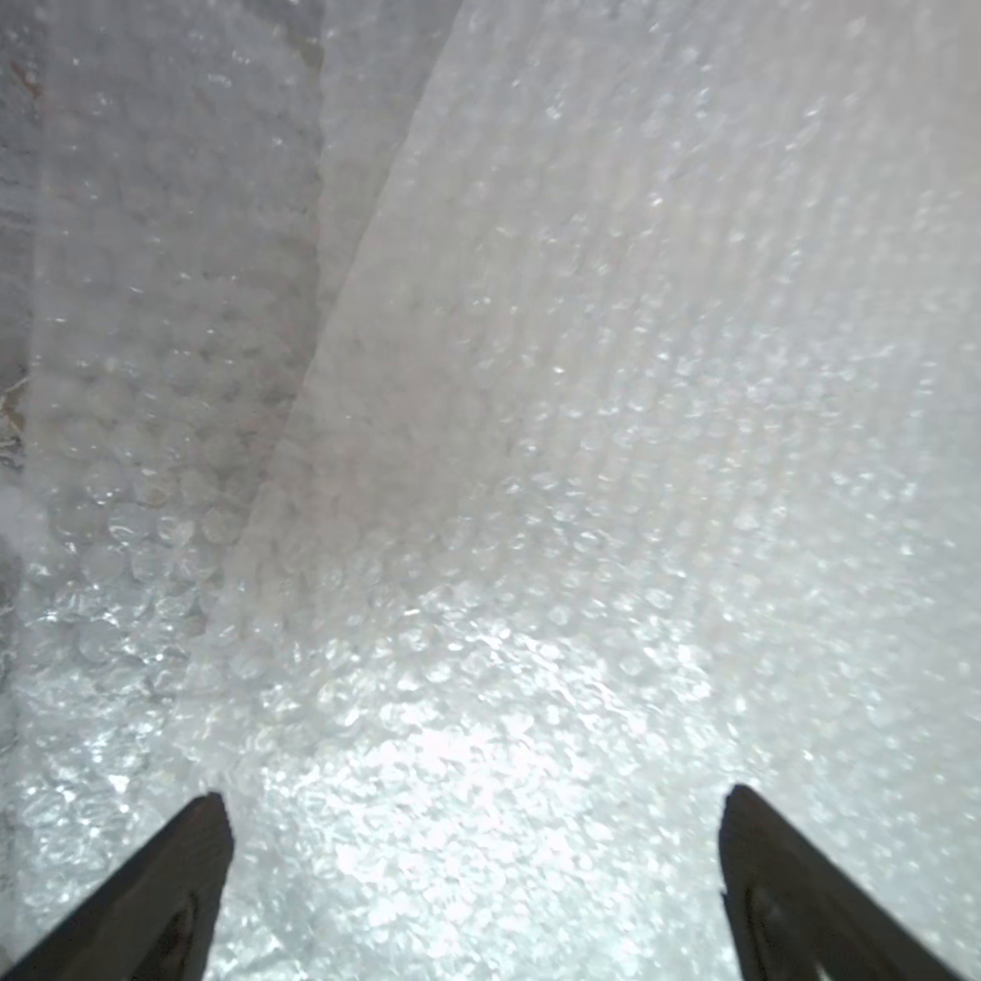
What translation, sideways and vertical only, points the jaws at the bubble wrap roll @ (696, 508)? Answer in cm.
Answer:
7.1 centimeters to the right, 0.7 centimeters up.
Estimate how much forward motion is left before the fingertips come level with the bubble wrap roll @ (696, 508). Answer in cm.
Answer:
Approx. 9.3 centimeters.
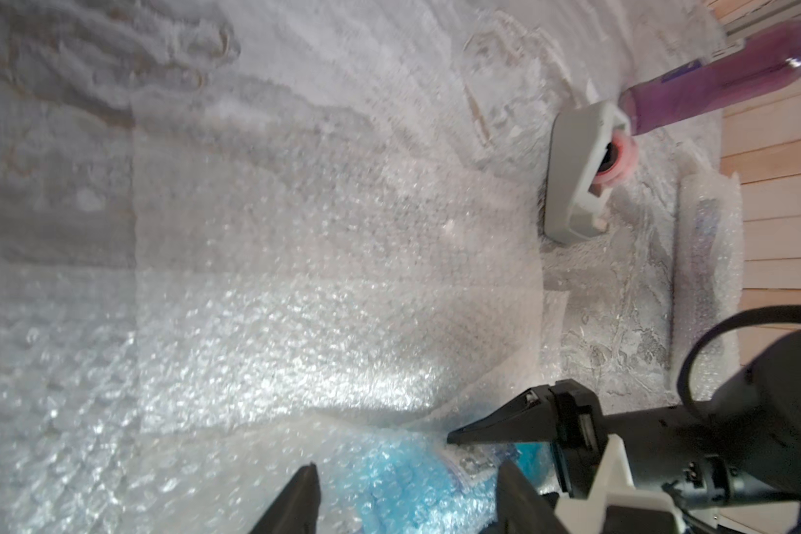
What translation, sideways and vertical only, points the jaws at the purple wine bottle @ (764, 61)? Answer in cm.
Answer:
31.5 centimeters to the right, 12.7 centimeters up.
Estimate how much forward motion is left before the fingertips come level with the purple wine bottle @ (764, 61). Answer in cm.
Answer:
Approx. 28.0 centimeters.
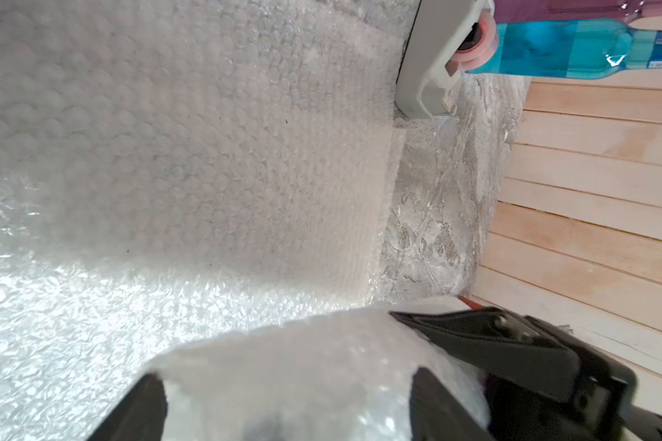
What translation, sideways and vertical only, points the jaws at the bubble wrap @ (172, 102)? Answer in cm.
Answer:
5.7 centimeters to the left, 3.6 centimeters up.
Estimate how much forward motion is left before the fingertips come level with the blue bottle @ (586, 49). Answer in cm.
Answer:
Approx. 29.8 centimeters.
